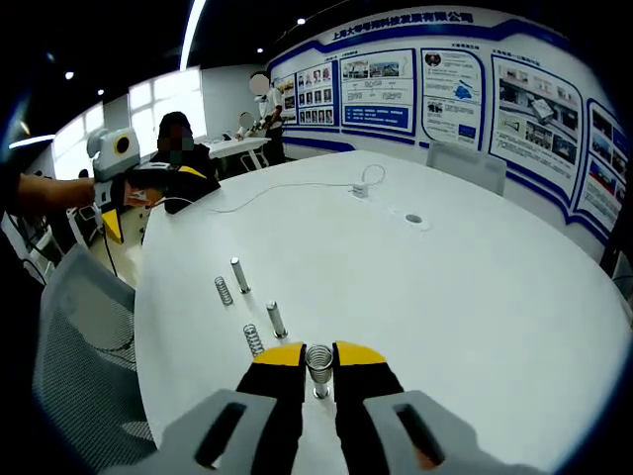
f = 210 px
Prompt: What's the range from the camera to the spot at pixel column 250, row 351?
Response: around 21.0 cm

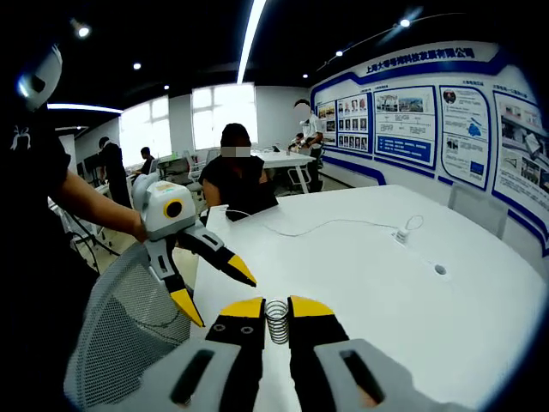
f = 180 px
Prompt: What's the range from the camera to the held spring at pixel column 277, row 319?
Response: around 10.5 cm

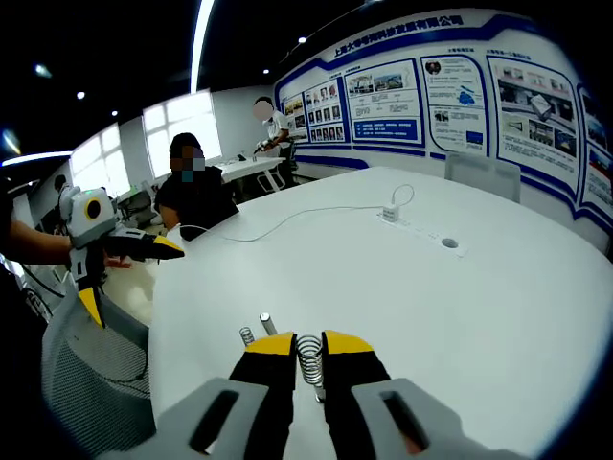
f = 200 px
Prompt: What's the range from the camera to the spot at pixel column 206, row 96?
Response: around 324.4 cm

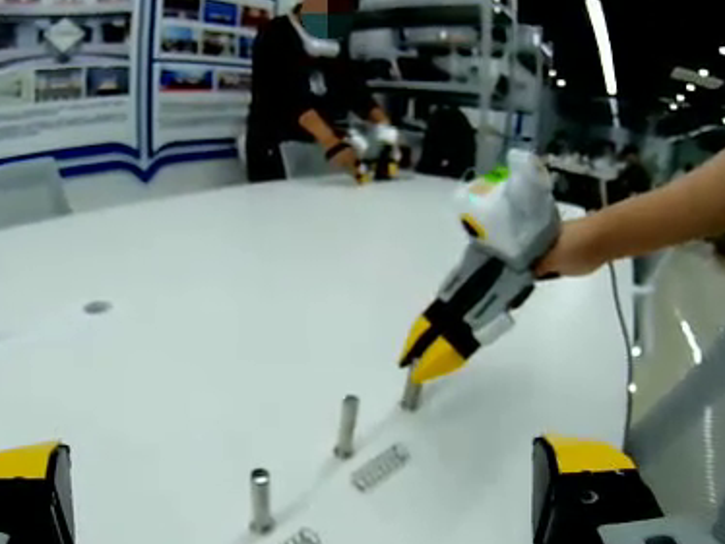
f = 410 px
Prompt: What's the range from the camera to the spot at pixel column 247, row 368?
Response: around 39.9 cm

